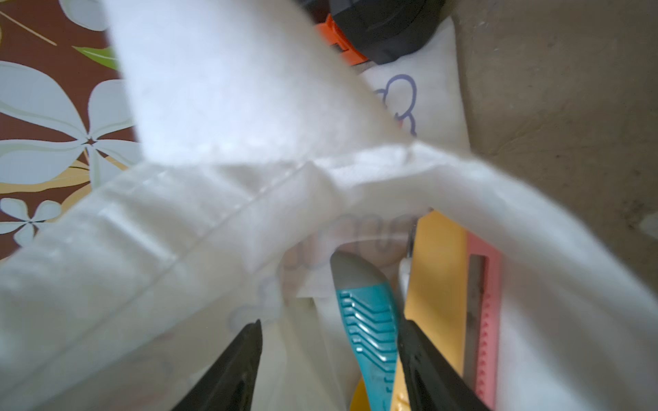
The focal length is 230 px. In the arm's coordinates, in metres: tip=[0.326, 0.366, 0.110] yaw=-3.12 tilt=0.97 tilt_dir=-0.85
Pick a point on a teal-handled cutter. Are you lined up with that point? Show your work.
Teal-handled cutter: at (369, 320)
Where the gripper would land if lowered straight down: (385, 317)
Gap right in the image ~ -0.009 m
Gap up in the image ~ -0.002 m
Image right, in the arm's axes = (cos(yaw), sin(yaw)) = (cos(-3.12), sin(-3.12)) = (-1.000, -0.022)
Image up, in the arm's axes = (-sin(yaw), cos(yaw)) = (0.022, -1.000)
Move = gap right * image right + gap up * image up = -0.009 * (-1.000, -0.022) + (-0.002) * (0.022, -1.000) = (0.009, 0.002) m
New position = tip + move = (0.326, 0.366) + (0.009, 0.002) = (0.335, 0.368) m
Distance to move = sqrt(0.009**2 + 0.002**2) = 0.009 m
Lined up (within 0.02 m)? 0.009 < 0.02, so yes
